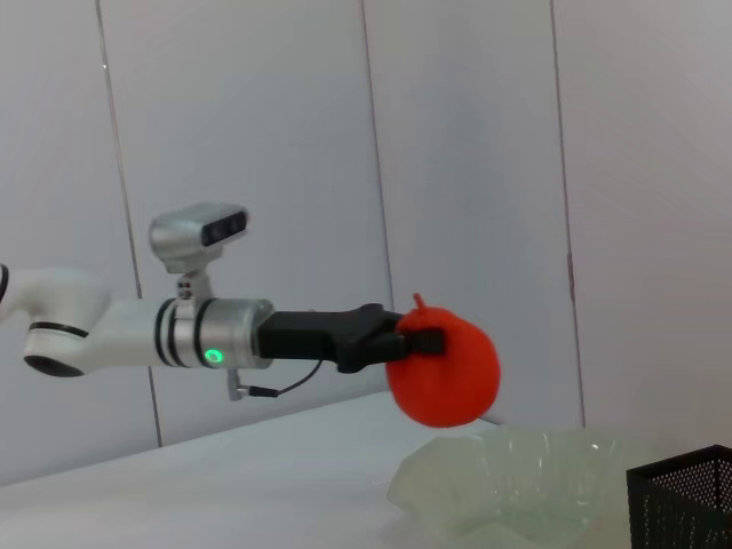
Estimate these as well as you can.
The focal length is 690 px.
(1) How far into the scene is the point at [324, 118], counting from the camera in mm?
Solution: 954 millimeters
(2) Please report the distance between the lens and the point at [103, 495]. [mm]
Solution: 718 millimeters
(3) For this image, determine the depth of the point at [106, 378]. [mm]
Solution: 834 millimeters
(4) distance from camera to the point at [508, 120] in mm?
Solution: 744 millimeters
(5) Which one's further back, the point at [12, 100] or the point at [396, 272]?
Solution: the point at [396, 272]
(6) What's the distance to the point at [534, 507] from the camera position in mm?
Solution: 592 millimeters
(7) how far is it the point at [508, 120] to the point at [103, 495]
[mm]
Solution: 576 millimeters
